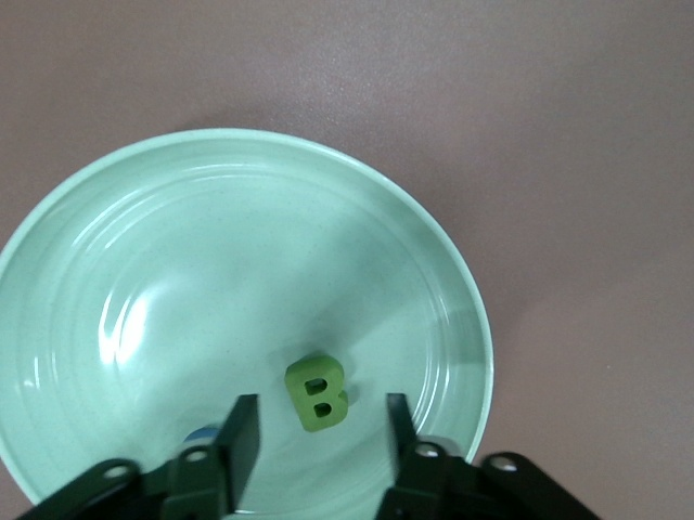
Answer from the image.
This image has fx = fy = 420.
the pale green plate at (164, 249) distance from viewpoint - 0.17 m
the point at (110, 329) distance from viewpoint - 0.18 m
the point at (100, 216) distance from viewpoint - 0.16 m
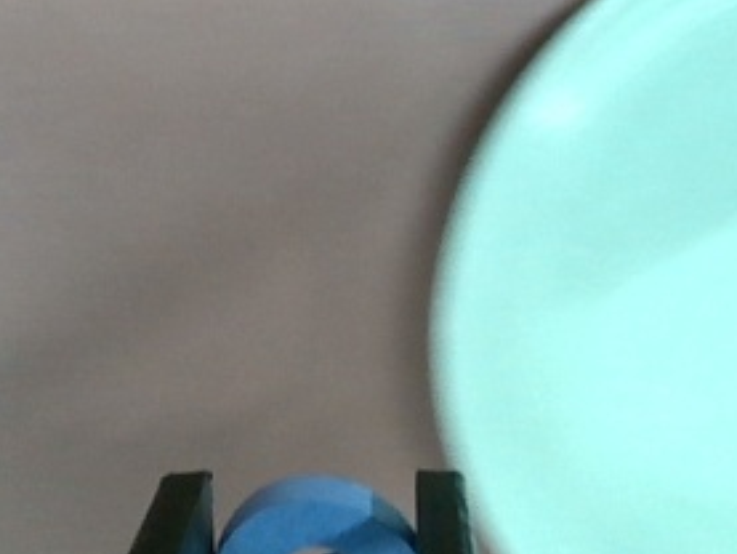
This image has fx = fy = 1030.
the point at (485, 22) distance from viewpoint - 0.24 m
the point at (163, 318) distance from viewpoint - 0.25 m
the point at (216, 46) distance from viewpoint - 0.24 m
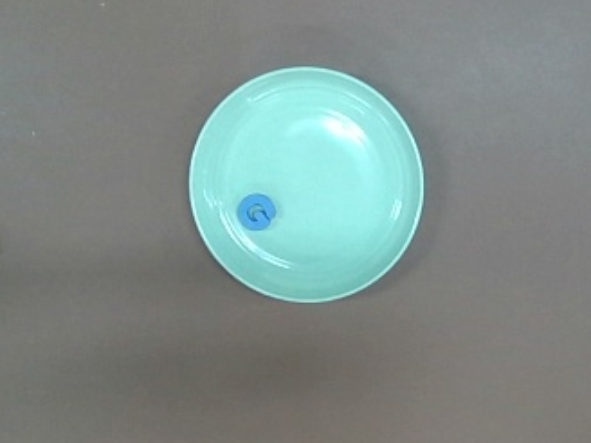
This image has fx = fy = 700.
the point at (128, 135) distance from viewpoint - 0.63 m
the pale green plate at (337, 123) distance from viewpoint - 0.60 m
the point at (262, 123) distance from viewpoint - 0.61 m
